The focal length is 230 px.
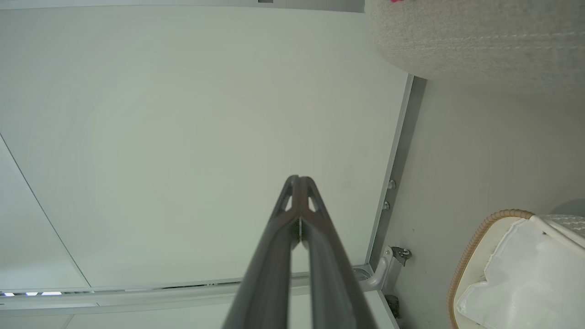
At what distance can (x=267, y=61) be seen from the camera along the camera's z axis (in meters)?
0.58

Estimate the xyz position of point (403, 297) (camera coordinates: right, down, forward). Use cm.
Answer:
(41.3, 49.3, 81.8)

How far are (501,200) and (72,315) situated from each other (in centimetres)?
135.8

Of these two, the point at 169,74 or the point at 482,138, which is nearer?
the point at 482,138

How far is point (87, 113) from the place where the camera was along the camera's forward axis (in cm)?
58.0

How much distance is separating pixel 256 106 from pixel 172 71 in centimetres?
22.8

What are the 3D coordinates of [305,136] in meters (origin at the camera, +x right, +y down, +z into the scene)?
(0.042, -0.084, 0.685)

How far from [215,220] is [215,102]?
16.23 inches

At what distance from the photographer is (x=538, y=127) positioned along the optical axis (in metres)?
0.38

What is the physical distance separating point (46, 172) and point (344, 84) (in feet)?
3.00

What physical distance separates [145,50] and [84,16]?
13.8cm

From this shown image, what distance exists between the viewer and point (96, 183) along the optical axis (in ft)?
2.22

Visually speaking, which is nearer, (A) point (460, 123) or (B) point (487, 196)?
(B) point (487, 196)

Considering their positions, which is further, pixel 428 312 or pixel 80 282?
pixel 80 282

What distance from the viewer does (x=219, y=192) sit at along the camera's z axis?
2.425 feet

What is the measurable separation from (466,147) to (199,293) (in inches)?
38.86

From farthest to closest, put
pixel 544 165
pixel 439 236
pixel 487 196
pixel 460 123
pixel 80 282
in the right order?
pixel 80 282 → pixel 439 236 → pixel 460 123 → pixel 487 196 → pixel 544 165

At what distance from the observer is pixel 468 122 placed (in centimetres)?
53.0

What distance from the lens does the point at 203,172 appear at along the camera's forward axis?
2.296 feet

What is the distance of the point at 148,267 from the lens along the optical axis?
2.847 feet

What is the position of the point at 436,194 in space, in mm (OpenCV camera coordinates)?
(418, 89, 641)

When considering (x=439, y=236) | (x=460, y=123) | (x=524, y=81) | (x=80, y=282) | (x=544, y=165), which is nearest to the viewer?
(x=524, y=81)

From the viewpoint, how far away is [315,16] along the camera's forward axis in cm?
54.4
